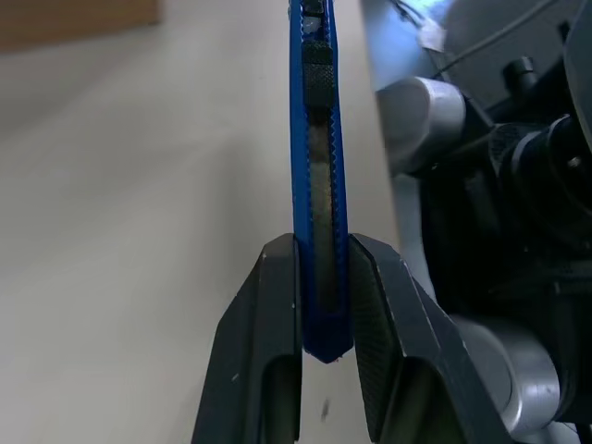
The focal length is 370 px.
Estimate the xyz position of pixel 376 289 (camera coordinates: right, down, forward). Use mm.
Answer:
(16, 13, 69)

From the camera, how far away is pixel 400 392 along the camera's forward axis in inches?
2.41

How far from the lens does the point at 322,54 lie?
0.110 meters

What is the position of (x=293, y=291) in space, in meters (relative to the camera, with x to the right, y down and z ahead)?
(0.000, 0.013, 0.070)

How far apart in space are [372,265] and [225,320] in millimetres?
31

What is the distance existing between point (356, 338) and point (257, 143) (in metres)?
0.142

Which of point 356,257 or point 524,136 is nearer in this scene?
point 356,257

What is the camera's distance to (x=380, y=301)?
0.221 feet

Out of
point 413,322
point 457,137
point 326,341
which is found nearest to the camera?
point 413,322

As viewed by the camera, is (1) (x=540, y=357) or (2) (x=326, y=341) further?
(1) (x=540, y=357)

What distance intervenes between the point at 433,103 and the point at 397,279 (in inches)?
12.19

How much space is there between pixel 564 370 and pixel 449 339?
0.257 m

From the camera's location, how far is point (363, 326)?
0.246ft

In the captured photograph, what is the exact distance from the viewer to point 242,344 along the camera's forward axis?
63 millimetres

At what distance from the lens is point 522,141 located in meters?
0.277

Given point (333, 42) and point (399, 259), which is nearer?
point (399, 259)

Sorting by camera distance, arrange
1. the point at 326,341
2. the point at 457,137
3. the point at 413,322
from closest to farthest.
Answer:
the point at 413,322 → the point at 326,341 → the point at 457,137

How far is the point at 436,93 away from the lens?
33.9 centimetres

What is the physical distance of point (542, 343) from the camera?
0.843 ft

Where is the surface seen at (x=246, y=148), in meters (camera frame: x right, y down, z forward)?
(-0.026, -0.040, 0.198)

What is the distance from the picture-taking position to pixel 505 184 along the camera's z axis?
277mm

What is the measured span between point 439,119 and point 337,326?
0.302 m

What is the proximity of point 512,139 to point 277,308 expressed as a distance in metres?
0.296
